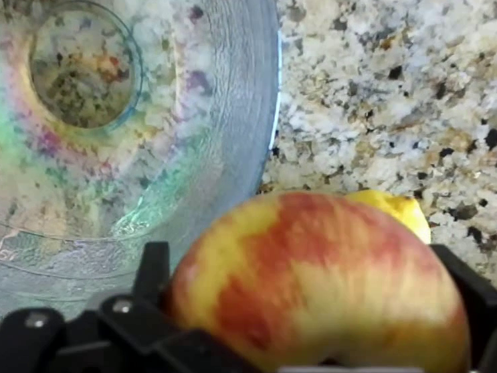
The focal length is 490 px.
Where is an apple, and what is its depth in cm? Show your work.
Location: (308, 281)
Opposite edges: (173, 275), (457, 290)
Span in the image = sqrt((457 - 173)**2 + (290 - 275)**2) = 284 px
Actual span ~ 7.2 cm
Distance from the camera = focal length * actual span / span in the image = 490 * 7.2 / 284 = 12.4 cm
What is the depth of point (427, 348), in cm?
11.2
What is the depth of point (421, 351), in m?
0.112
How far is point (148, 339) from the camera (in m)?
0.102
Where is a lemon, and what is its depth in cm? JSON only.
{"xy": [406, 207], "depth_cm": 28.3}
